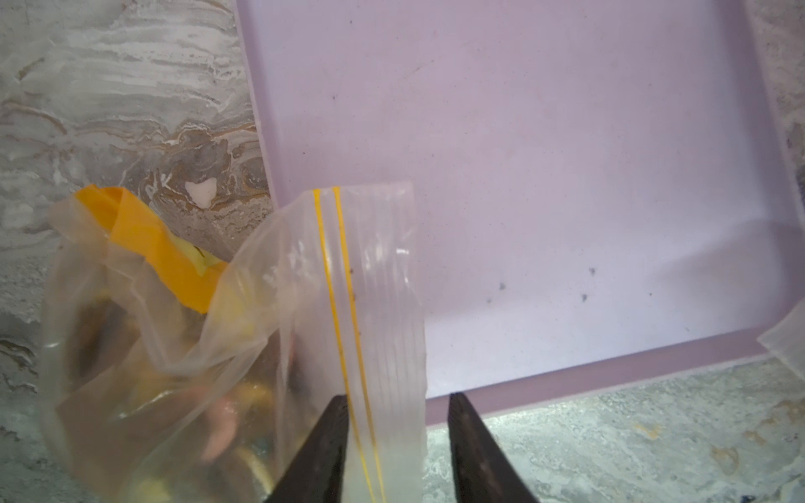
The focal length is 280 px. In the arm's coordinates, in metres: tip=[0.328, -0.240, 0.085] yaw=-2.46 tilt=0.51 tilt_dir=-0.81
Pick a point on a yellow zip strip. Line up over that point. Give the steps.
Yellow zip strip: at (353, 421)
Going straight down, the gripper lands at: (404, 344)
Error right in the picture ≈ -0.017 m
Error up in the picture ≈ -0.008 m
Picture right, in the arm's axes = (cos(yaw), sin(yaw)) = (cos(-2.46), sin(-2.46)) = (-0.777, -0.630)
Picture up, in the arm's axes = (-sin(yaw), cos(yaw)) = (0.630, -0.777)
Move = error right × picture right + error up × picture up = -0.017 × (-0.777, -0.630) + (-0.008) × (0.630, -0.777) = (0.008, 0.017) m
Target = tip + move = (0.328, -0.240) + (0.008, 0.017) = (0.336, -0.223) m
Length of the move = √(0.008² + 0.017²) = 0.019 m
Lined up already (within 0.02 m)? 0.019 < 0.02, so yes
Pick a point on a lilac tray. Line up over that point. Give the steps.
Lilac tray: at (577, 126)
Going straight down, the gripper lands at: (404, 344)
Error right in the picture ≈ 0.099 m
Error up in the picture ≈ 0.117 m
Picture right, in the arm's axes = (cos(yaw), sin(yaw)) = (cos(-2.46), sin(-2.46)) = (-0.777, -0.630)
Picture up, in the arm's axes = (-sin(yaw), cos(yaw)) = (0.630, -0.777)
Move = error right × picture right + error up × picture up = 0.099 × (-0.777, -0.630) + 0.117 × (0.630, -0.777) = (-0.003, -0.153) m
Target = tip + move = (0.328, -0.240) + (-0.003, -0.153) = (0.325, -0.393) m
Length of the move = √((-0.003)² + (-0.153)²) = 0.153 m
Lined up already (within 0.02 m)? 0.153 ≥ 0.02, so no
